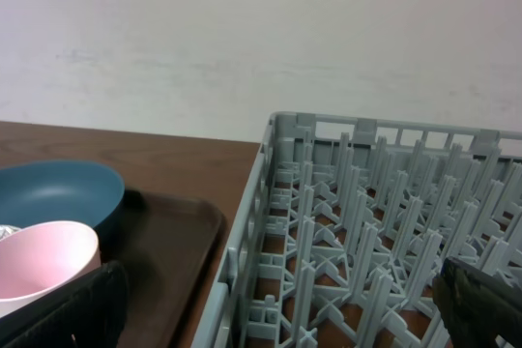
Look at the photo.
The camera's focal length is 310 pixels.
The correct sideways move for the gripper to avoid the brown serving tray at 178,246 is to the right.
the brown serving tray at 178,246 is the destination; in depth from the camera, the pink cup at 33,266 goes farther
In this picture, the pink cup at 33,266 is positioned, with respect to the brown serving tray at 178,246, to the left.
